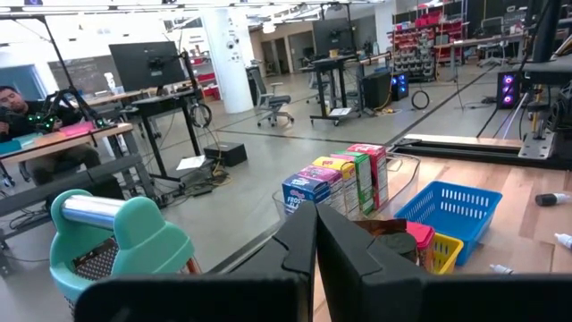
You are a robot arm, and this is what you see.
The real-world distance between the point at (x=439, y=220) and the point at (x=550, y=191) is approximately 19.8 centimeters.
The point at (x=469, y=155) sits 67.4 centimeters from the camera.
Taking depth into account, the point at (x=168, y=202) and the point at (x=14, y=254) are 121.8 centimeters apart.
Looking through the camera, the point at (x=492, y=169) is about 60.4 centimeters away.
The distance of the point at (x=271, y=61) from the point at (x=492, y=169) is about 469.8 centimeters.
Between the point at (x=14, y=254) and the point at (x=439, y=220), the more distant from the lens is the point at (x=14, y=254).
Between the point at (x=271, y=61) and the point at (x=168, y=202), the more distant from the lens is the point at (x=271, y=61).
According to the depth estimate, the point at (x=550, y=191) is 49.5 centimeters from the camera.
